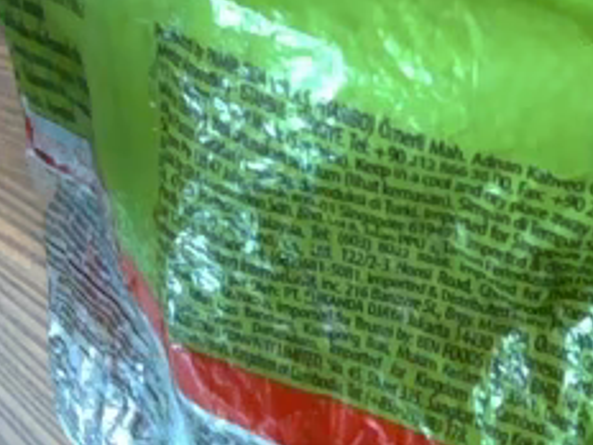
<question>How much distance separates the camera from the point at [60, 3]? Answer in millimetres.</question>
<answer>Roughly 115 mm</answer>
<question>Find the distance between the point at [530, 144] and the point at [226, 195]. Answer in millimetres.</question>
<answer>Roughly 38 mm</answer>
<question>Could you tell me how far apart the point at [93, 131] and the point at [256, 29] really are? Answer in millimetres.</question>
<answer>Roughly 46 mm</answer>
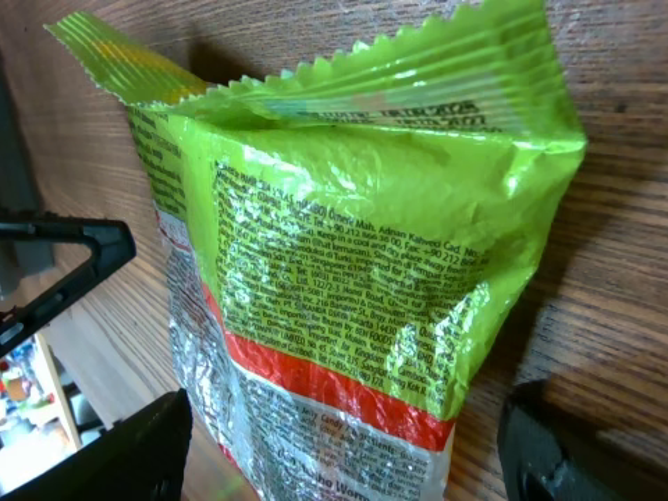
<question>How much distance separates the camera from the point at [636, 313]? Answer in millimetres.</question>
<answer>Roughly 71 mm</answer>
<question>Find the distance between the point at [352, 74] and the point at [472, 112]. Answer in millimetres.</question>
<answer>Roughly 18 mm</answer>
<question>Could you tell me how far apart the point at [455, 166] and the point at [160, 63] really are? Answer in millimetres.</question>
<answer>Roughly 96 mm</answer>
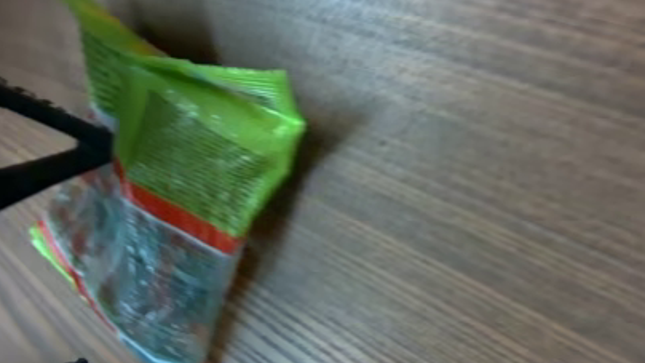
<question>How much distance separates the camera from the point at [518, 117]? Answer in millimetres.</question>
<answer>Roughly 163 mm</answer>
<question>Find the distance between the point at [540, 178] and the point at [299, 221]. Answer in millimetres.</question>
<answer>Roughly 94 mm</answer>
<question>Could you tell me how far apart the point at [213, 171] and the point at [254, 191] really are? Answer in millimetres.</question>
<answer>Roughly 22 mm</answer>
